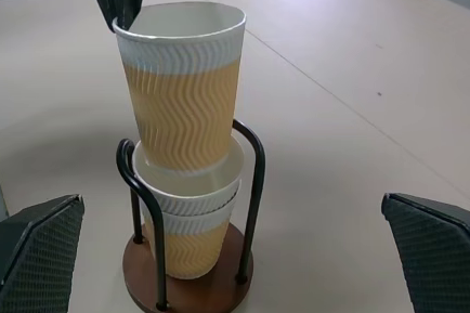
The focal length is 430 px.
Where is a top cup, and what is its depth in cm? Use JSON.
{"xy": [180, 50], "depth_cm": 19.9}
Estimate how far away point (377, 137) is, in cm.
46.1
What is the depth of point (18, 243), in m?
0.071
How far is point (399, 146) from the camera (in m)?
0.449
